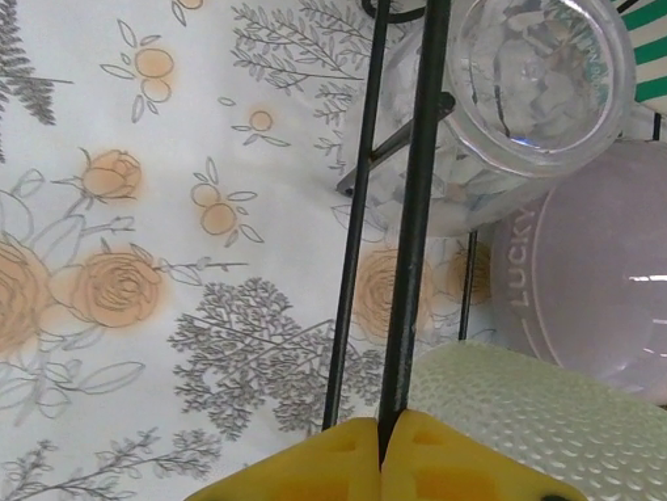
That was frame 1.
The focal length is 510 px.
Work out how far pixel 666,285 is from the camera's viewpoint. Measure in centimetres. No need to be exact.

16 cm

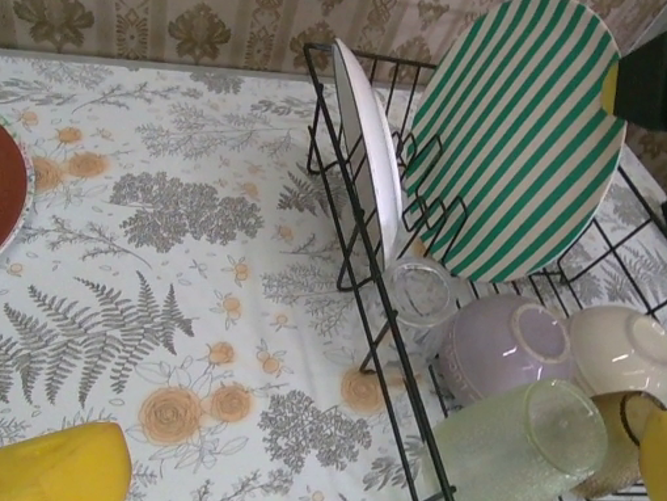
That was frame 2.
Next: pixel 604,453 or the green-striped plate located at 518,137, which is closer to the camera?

pixel 604,453

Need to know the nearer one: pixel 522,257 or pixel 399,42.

pixel 522,257

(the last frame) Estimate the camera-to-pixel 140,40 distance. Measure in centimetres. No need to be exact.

58 cm

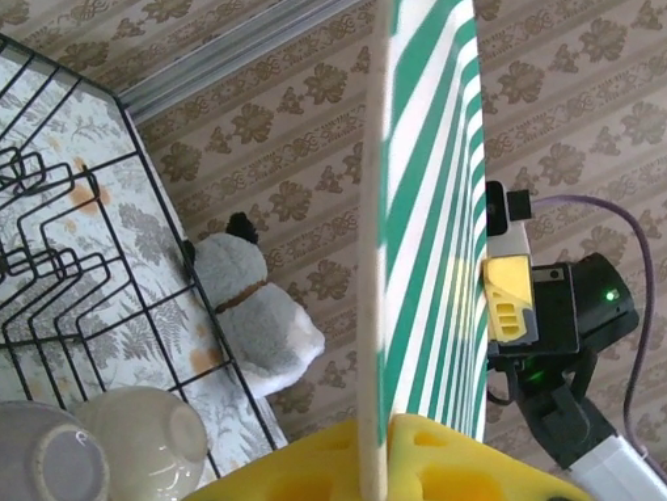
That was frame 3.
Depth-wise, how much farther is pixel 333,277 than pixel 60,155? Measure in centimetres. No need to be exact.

23 cm

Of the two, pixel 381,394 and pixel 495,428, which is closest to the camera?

pixel 381,394

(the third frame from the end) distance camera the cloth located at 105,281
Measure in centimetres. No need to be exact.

18 cm

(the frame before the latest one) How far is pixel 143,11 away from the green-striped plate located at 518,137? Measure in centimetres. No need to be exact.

41 cm

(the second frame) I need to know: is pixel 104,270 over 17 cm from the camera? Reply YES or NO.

YES

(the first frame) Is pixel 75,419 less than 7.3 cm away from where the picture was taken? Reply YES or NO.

NO

